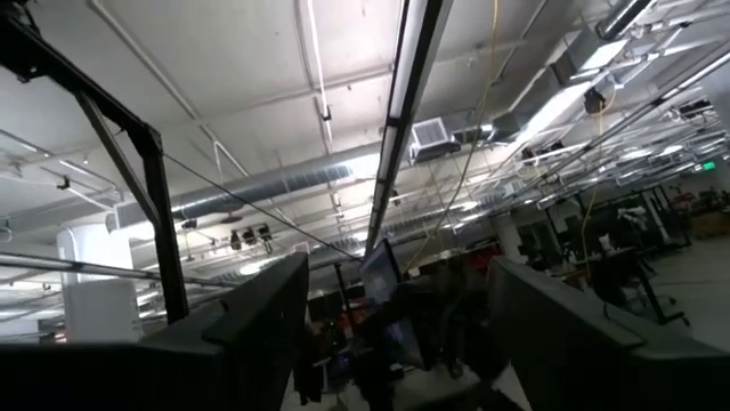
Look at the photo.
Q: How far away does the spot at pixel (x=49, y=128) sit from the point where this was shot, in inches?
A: 102.8 inches
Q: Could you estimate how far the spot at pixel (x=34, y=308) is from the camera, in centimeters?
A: 457.5 centimeters
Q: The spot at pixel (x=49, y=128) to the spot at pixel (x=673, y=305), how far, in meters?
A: 6.774 meters
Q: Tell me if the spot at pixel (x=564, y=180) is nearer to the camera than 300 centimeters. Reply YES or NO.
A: NO
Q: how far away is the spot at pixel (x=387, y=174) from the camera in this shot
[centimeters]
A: 313.2 centimeters
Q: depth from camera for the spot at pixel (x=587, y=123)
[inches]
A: 208.7 inches
